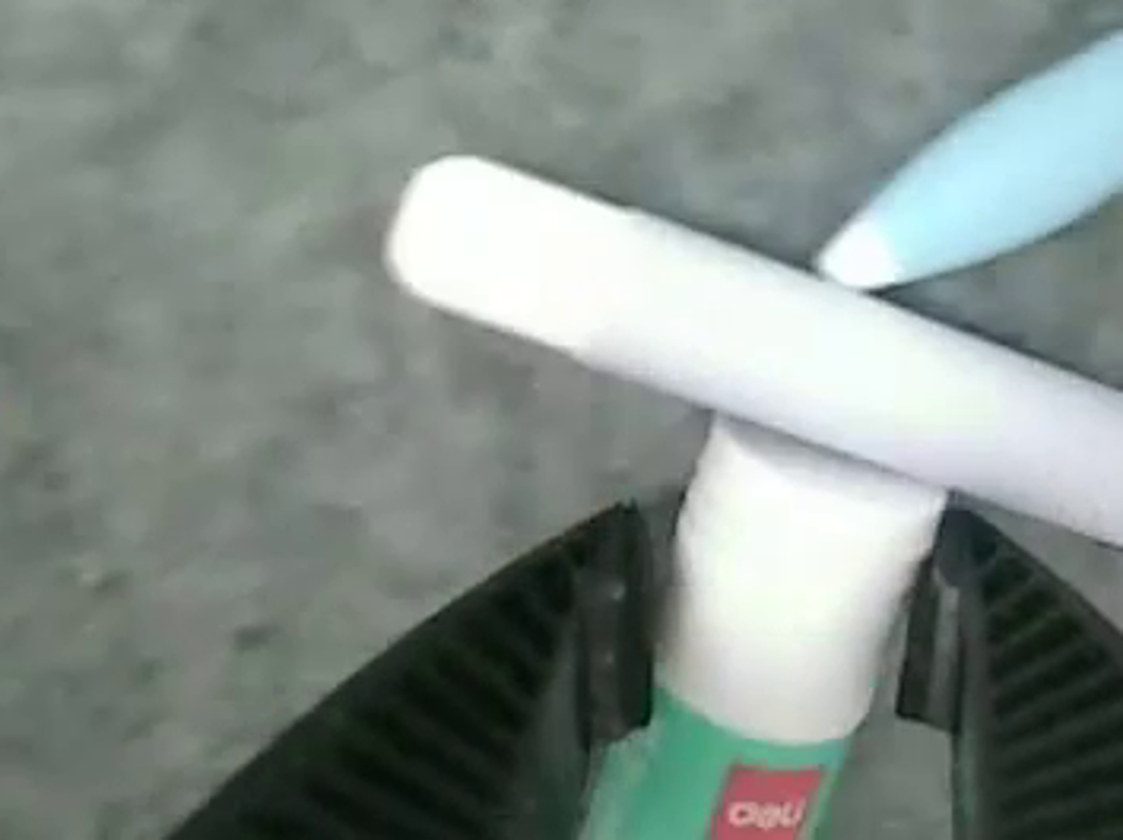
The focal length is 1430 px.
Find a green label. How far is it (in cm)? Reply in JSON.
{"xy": [702, 816], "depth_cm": 12.4}
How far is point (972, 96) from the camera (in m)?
0.11
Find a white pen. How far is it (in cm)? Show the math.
Position in the image: (689, 315)
Edge pixels: (1062, 525), (1109, 391)
Apparent size = √((1109 - 1062)² + (525 - 391)²) = 142 px
Physical size ≈ 1.2 cm
Depth = focal length × physical size / apparent size = 1430 × 1.2 / 142 = 12.1 cm
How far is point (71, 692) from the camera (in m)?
0.13
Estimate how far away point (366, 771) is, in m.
0.10
